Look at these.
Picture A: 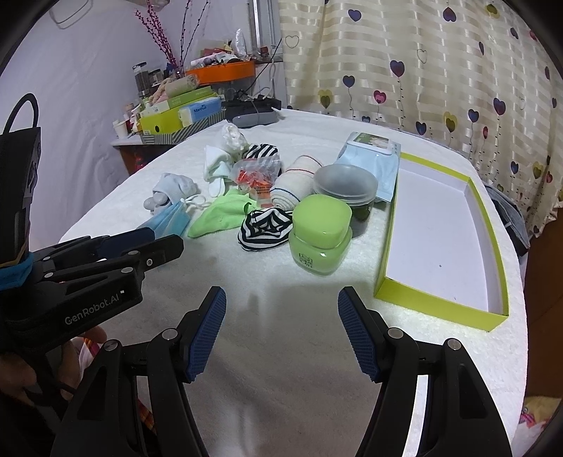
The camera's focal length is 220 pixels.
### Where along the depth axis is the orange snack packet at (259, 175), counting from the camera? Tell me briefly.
Looks like 10.8 in.

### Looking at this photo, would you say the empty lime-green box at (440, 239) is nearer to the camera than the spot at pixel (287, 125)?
Yes.

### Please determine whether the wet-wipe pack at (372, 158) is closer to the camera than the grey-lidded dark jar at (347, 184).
No.

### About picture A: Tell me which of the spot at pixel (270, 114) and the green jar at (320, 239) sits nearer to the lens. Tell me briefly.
The nearer one is the green jar at (320, 239).

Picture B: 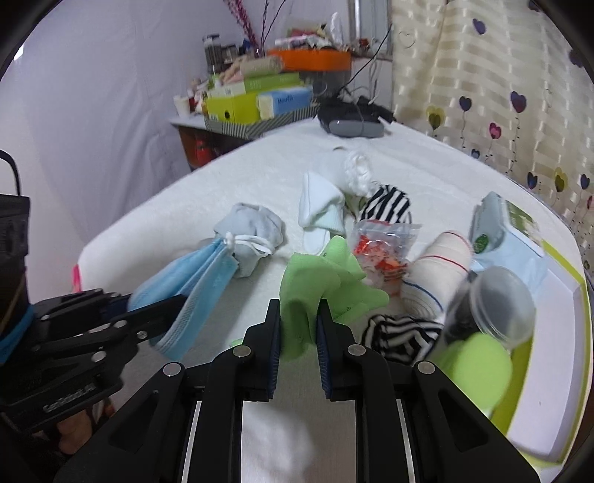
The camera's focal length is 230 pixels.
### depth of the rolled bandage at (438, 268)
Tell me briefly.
Approximately 6.1 in.

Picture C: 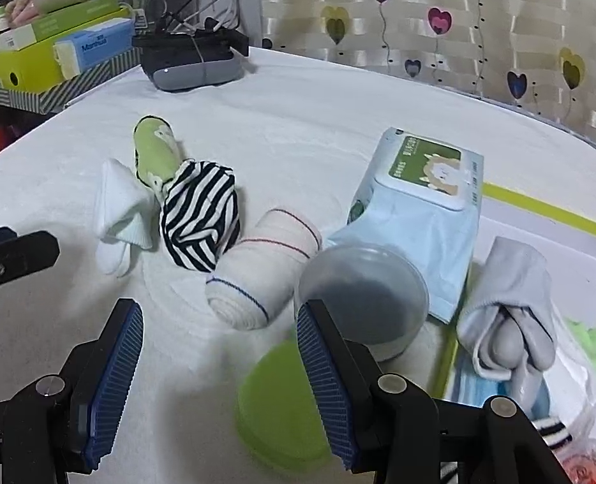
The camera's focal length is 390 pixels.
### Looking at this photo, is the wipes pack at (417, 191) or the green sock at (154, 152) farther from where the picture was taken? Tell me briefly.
The green sock is the farther one.

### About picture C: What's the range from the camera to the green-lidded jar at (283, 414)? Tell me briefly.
5.9 in, roughly.

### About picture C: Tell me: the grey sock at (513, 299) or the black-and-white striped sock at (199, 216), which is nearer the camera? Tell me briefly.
The grey sock is closer to the camera.

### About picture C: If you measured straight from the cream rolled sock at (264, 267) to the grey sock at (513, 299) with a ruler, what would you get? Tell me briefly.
The distance is about 5.4 in.

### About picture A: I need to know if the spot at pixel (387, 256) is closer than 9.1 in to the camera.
Yes.

